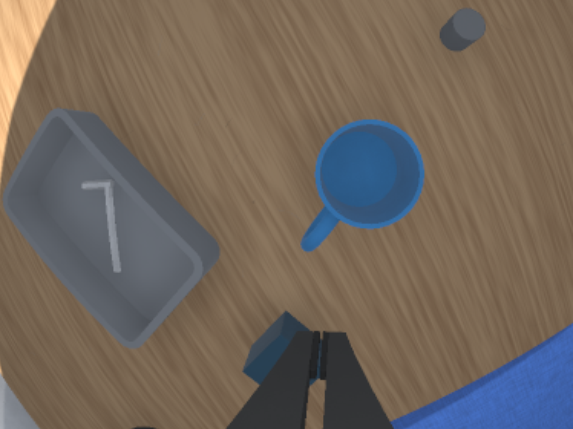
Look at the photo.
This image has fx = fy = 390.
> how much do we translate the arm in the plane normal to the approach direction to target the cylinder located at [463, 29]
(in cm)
10.0 to the right, 15.4 up
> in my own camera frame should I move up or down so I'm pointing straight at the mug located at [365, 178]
up
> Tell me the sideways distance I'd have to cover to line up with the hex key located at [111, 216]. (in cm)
19.6 to the left
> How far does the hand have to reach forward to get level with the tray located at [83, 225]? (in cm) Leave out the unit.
18.0
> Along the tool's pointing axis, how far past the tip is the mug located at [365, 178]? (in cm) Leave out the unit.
19.0
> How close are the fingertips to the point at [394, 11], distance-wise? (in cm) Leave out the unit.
27.3
